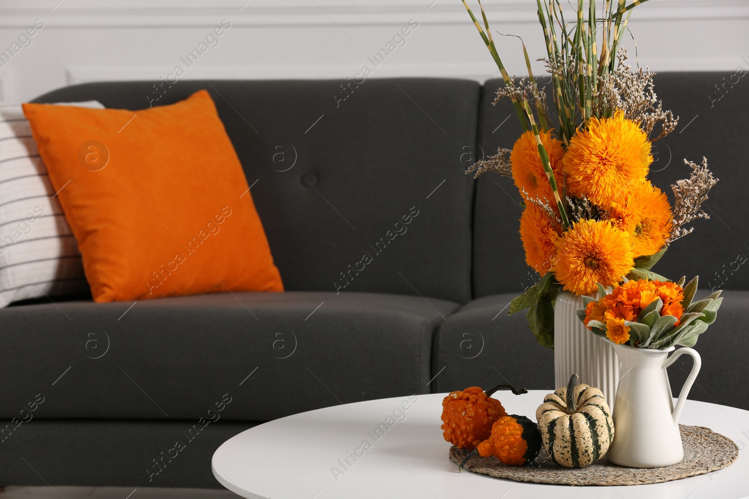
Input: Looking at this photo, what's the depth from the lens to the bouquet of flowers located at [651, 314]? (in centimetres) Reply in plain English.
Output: Along the camera's viewing axis, the bouquet of flowers located at [651, 314] is 132.5 cm out.
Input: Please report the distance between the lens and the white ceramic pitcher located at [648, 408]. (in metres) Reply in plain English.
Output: The white ceramic pitcher located at [648, 408] is at a depth of 1.353 m.
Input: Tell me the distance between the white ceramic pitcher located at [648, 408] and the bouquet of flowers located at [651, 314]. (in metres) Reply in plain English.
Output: The distance from the white ceramic pitcher located at [648, 408] to the bouquet of flowers located at [651, 314] is 0.120 m.
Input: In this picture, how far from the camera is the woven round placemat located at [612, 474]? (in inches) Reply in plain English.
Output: The woven round placemat located at [612, 474] has a depth from the camera of 51.8 in.
